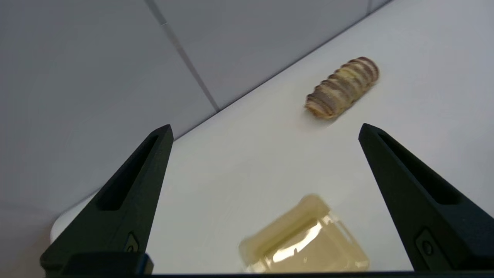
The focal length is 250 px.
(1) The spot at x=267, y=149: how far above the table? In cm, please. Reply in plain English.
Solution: Its height is 0.0 centimetres.
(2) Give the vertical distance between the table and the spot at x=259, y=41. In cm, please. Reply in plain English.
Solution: Its height is 9.5 centimetres.
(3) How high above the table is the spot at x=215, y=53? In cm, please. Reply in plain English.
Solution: Its height is 12.5 centimetres.
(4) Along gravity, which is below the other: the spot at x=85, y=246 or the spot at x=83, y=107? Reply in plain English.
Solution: It's the spot at x=83, y=107.
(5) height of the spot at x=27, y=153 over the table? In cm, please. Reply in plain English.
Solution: It's 16.2 centimetres up.
